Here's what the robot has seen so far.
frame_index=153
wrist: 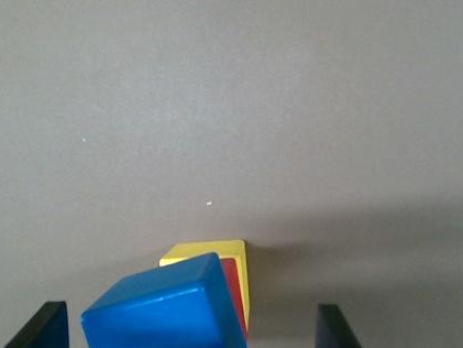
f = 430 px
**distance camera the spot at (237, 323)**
19.3 centimetres.

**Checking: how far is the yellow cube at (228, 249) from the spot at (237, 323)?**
8.8 centimetres.

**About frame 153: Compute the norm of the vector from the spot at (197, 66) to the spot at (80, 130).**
9.6 centimetres.

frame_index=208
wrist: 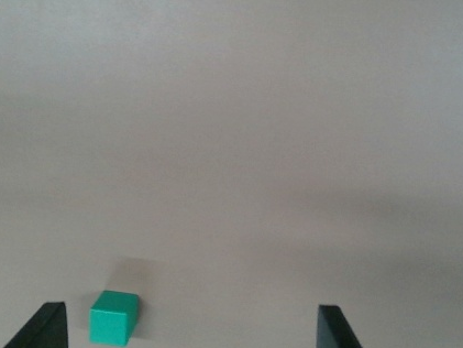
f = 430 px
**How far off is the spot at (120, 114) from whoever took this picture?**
53.3 centimetres.

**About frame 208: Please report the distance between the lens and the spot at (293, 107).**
52.0 centimetres.

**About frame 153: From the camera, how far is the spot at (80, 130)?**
30.6 centimetres.

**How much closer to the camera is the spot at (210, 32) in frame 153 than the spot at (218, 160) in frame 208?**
24.5 centimetres.

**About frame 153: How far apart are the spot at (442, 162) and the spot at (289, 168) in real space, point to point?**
10.2 centimetres.

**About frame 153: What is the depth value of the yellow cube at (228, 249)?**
27.8 centimetres.

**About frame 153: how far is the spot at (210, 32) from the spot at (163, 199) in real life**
12.2 centimetres.

